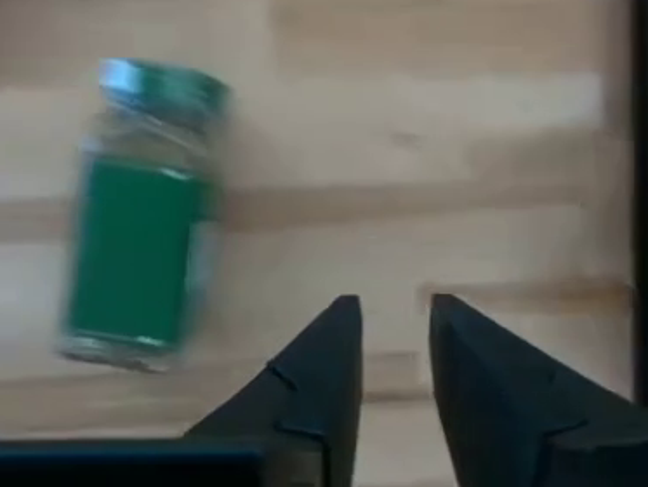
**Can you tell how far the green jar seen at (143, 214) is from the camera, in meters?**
0.200 m

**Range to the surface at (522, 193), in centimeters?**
23.8 cm

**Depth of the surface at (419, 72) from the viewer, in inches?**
9.2 in

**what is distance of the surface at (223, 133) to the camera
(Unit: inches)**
9.4 in

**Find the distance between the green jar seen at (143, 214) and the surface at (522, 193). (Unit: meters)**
0.153 m

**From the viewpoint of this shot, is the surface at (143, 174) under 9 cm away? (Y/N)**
N

